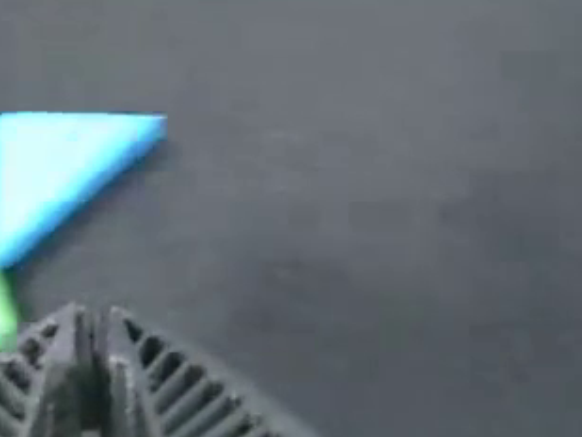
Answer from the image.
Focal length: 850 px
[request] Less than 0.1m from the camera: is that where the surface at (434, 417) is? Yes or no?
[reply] no
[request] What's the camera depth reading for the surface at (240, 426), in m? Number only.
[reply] 0.103
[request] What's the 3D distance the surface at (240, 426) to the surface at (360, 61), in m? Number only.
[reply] 0.117
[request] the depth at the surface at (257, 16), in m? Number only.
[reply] 0.201
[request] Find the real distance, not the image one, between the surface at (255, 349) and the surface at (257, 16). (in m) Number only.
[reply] 0.078
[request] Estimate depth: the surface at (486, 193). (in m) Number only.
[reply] 0.195
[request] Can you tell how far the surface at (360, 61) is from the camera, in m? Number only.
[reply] 0.201
